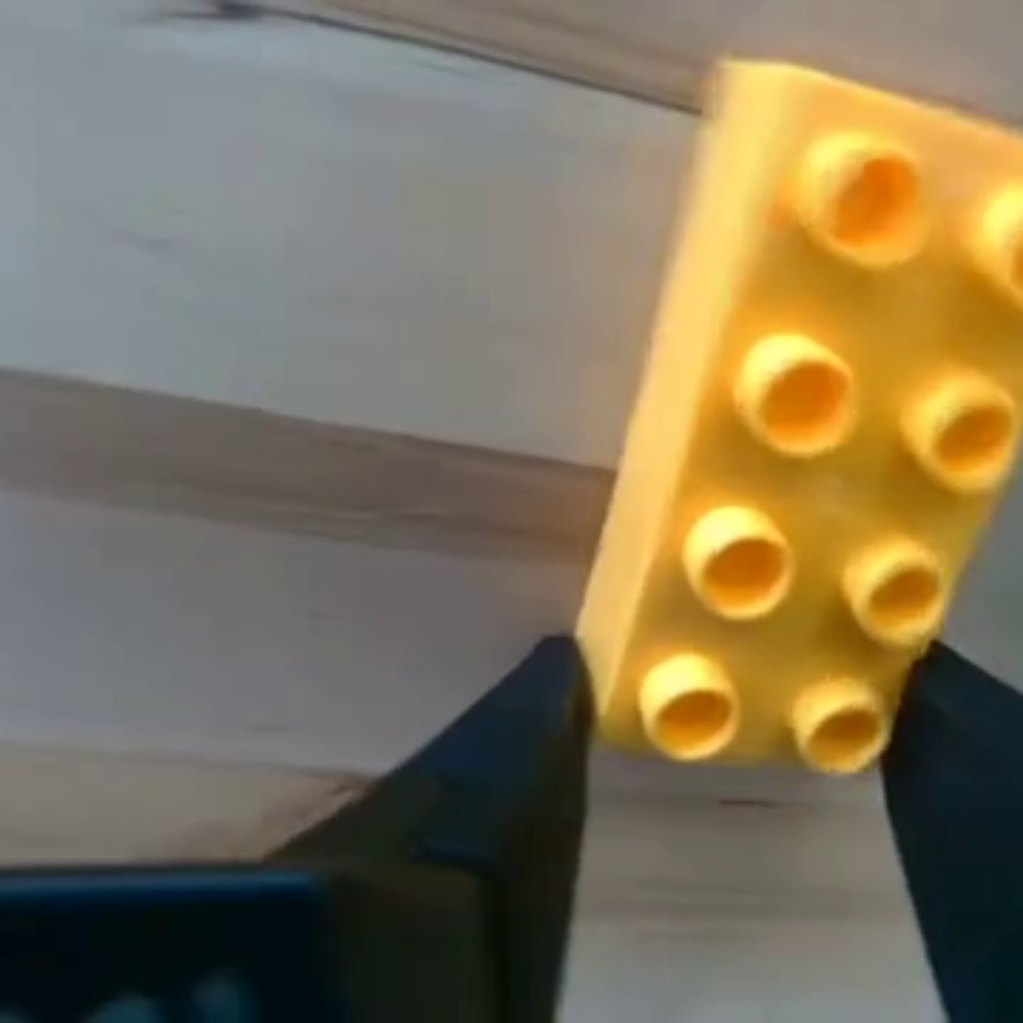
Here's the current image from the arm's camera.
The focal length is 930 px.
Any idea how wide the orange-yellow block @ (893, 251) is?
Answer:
3.3 centimeters
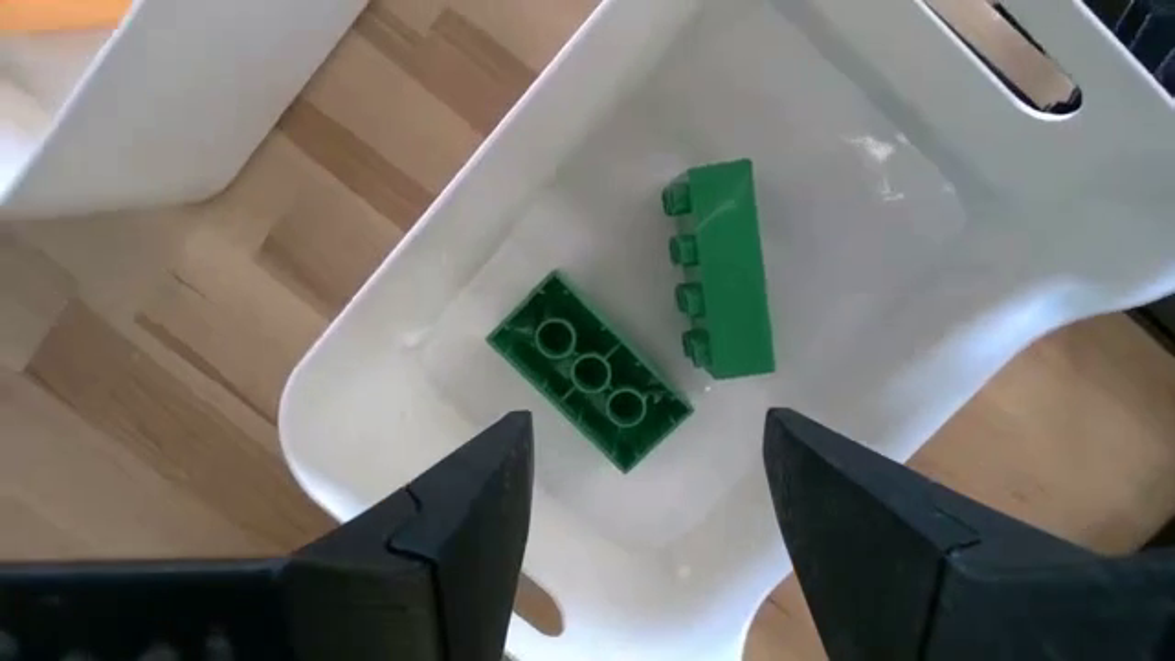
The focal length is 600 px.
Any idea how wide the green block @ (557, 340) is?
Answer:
3.2 centimeters
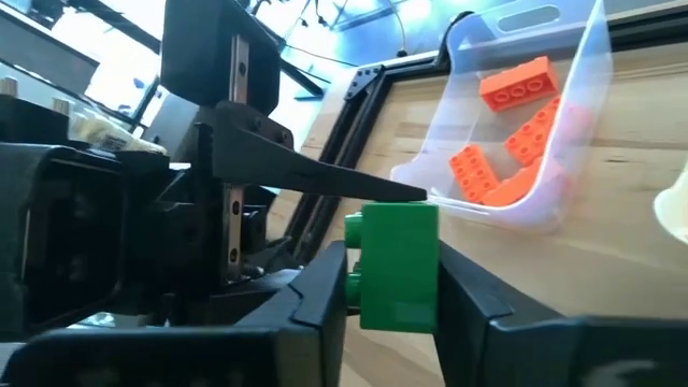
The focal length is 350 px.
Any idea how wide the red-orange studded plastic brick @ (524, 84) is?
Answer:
3.8 centimeters
